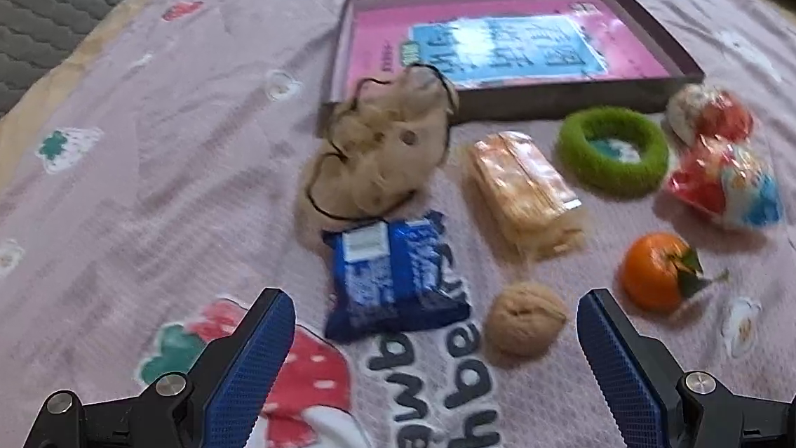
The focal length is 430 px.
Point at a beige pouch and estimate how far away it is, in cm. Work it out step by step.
Location: (377, 147)
Opposite edges: (352, 220), (417, 66)
Size in the image = √((417 − 352)² + (220 − 66)²) = 167 px
Real size ≈ 9.8 cm
Distance from the camera = focal length × real size ÷ size in the image = 430 × 9.8 ÷ 167 = 25.2 cm
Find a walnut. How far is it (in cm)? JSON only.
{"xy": [524, 319], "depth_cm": 16.9}
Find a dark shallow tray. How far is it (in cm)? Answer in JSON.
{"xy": [679, 49], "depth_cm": 33.2}
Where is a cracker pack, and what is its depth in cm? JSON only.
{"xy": [521, 189], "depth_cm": 22.1}
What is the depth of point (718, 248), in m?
0.209
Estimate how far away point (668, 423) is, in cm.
6.2
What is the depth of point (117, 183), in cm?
27.0
